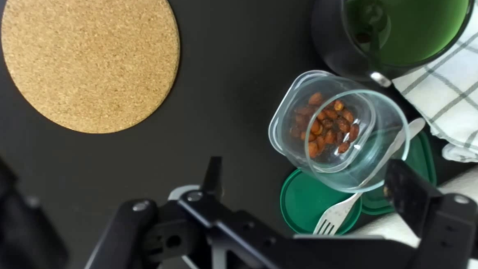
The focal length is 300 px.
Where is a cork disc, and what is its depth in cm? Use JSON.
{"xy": [91, 59], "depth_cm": 31.7}
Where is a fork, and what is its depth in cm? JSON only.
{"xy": [337, 213], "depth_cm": 33.6}
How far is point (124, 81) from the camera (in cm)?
32.0
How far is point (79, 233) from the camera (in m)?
0.364
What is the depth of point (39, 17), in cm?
31.1
